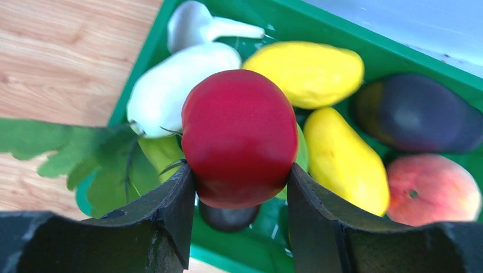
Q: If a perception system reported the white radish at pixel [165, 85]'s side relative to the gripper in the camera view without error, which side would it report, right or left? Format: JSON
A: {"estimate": "left"}
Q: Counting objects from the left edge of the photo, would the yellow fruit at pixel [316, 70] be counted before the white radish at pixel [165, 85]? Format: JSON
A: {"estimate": "no"}
